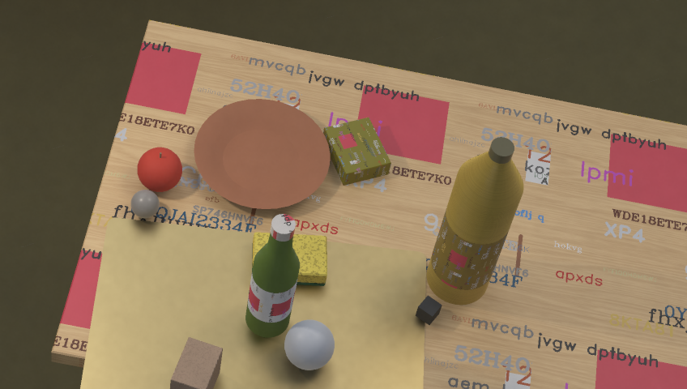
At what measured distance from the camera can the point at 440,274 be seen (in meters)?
2.195

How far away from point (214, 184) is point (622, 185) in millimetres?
609

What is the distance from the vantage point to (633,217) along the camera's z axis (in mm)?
2355

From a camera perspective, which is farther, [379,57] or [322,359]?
[379,57]

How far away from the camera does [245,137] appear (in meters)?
2.345

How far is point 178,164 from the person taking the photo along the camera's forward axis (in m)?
2.248

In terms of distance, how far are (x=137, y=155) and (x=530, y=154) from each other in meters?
0.583

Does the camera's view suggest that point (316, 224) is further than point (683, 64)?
No

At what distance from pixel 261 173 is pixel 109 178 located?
0.216 m

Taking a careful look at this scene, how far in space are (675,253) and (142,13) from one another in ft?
4.799

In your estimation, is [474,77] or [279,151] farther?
[474,77]

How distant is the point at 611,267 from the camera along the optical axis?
2.299 m

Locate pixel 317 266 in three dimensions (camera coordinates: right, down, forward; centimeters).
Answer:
(-3.6, 9.8, 220.1)

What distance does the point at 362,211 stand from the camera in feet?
7.548

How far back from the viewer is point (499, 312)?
2.231 meters

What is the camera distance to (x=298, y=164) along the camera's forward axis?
2.328 metres

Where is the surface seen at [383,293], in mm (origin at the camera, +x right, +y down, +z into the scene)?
(56, 138, 2223)
